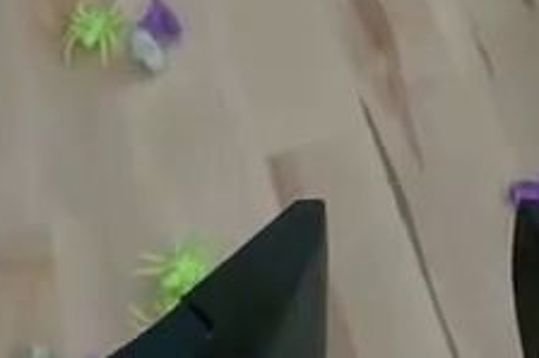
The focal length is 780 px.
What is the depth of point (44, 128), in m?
0.319
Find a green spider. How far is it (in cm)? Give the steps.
Position in the image: (97, 32)
Edge pixels: (68, 31), (125, 39)
Apparent size = sqrt((125 - 68)**2 + (39 - 31)**2) = 58 px
Physical size ~ 2.6 cm
Depth = focal length * physical size / apparent size = 780 * 2.6 / 58 = 35.0 cm
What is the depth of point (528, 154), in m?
0.308
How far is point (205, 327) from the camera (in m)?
0.069
